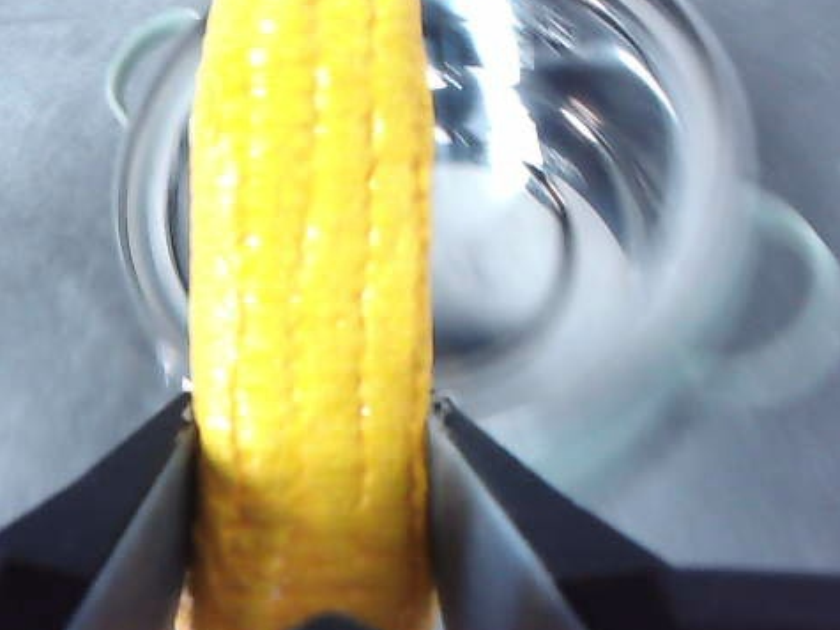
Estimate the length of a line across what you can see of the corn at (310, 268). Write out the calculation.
True size ≈ 3.4 cm
Opposite edges: (190, 268), (427, 268)
Size in pixels = 427 - 190 = 237 px
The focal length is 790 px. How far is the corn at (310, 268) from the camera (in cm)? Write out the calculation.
Depth = focal length × true size / size in pixels = 790 × 3.4 / 237 = 11.3 cm
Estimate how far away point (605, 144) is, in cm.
34.4
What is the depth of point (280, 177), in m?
0.108
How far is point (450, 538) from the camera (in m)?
0.111
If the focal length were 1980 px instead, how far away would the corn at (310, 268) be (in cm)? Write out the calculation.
Depth = focal length × true size / size in pixels = 1980 × 3.4 / 237 = 28.4 cm
